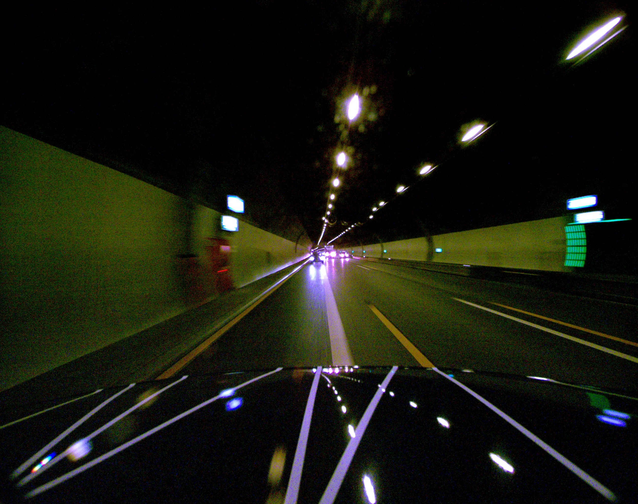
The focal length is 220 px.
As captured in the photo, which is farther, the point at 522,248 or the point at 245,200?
the point at 522,248

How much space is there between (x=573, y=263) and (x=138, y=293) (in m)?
18.0

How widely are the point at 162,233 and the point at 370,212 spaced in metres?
30.5

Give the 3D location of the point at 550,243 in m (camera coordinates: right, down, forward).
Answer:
(12.95, -0.60, 12.61)

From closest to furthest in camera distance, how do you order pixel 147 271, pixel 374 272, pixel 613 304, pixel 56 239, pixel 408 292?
pixel 56 239 < pixel 147 271 < pixel 613 304 < pixel 408 292 < pixel 374 272

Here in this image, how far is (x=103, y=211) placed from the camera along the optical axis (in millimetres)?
3896

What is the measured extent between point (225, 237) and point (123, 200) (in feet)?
15.6

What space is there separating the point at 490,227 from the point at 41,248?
69.5 ft

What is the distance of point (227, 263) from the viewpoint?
9.11 m

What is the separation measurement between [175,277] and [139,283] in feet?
3.70

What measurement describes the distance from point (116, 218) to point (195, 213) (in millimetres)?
2283

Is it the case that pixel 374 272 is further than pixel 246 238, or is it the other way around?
pixel 374 272

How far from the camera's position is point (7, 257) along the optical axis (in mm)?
2728

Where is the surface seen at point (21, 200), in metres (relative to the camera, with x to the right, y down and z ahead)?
(-3.77, -0.68, 2.83)

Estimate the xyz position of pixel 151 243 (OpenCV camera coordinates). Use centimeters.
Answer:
(-382, -24, 508)

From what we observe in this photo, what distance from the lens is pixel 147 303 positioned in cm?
473

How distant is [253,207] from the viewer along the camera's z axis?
11.0 meters

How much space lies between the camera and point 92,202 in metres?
3.68

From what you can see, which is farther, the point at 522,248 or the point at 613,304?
the point at 522,248

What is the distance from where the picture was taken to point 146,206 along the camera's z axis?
4799mm

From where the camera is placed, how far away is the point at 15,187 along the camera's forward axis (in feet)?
9.04

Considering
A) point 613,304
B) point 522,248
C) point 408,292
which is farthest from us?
point 522,248

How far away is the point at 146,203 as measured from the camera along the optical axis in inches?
188
